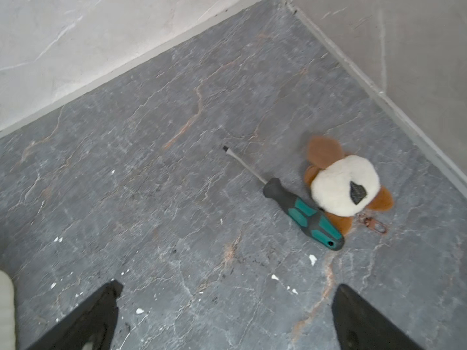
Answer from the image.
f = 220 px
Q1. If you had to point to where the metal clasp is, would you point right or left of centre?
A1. right

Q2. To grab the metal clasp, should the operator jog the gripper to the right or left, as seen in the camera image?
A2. right

